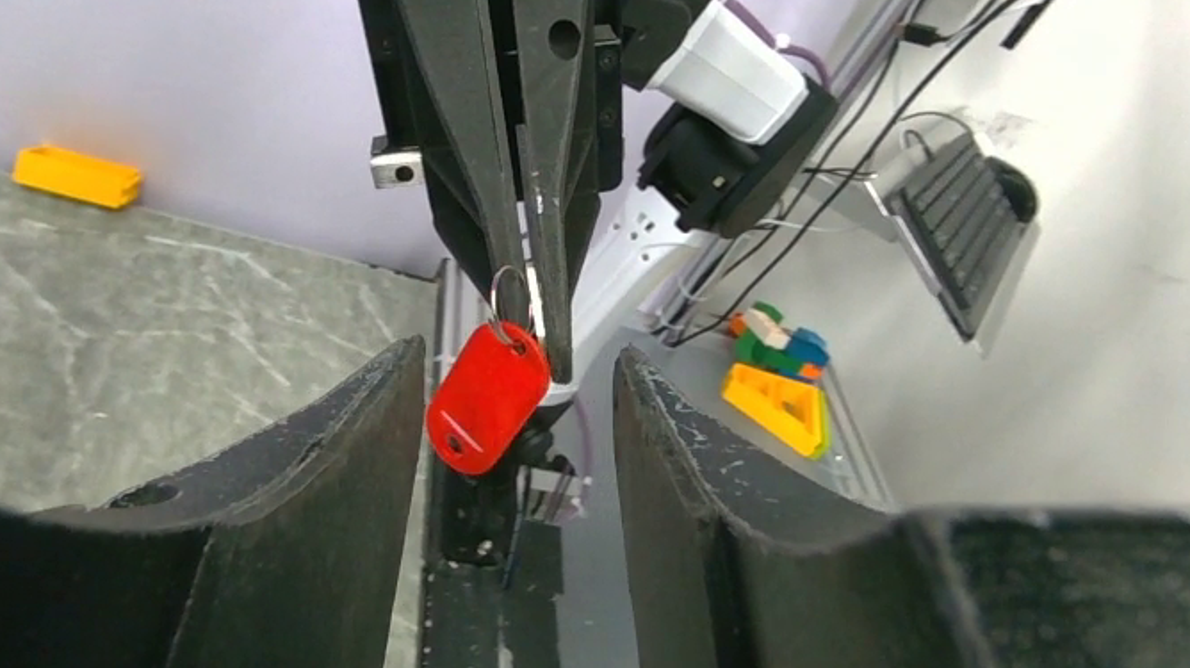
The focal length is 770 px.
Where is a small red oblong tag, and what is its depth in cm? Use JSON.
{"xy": [485, 396], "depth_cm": 17.7}
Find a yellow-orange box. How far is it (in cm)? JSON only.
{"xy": [79, 173], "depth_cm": 77.7}
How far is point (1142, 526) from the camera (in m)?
0.03
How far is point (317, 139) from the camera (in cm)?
82.1
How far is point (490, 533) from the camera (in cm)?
68.4
